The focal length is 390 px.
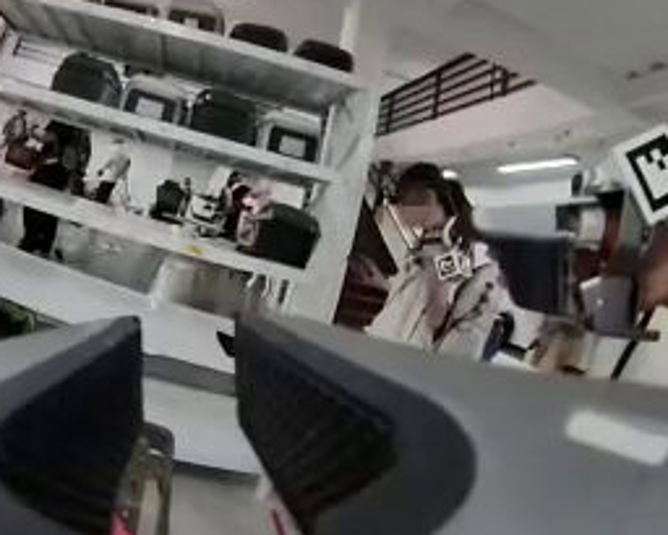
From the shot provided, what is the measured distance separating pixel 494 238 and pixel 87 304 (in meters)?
1.670

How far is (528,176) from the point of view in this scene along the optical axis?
19.869ft

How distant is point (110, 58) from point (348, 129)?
1.406m

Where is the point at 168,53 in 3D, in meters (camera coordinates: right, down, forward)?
(-0.749, -1.005, 1.564)

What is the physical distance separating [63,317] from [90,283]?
472 mm

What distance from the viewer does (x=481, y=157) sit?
6248mm

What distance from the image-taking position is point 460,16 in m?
2.450

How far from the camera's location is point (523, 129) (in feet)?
15.706

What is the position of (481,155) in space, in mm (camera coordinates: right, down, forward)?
(2288, -1556, 6078)

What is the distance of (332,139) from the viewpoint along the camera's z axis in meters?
2.073

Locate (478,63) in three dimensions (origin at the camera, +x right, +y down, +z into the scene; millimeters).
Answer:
(2176, -2615, 5194)

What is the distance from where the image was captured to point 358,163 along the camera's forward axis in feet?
5.733

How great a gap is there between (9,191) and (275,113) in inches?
47.66

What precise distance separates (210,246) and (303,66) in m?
0.848

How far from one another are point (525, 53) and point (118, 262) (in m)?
4.553

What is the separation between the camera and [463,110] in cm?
554.2

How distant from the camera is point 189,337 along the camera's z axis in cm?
168.2

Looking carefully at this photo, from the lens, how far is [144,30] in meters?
1.256

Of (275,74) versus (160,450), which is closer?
(160,450)
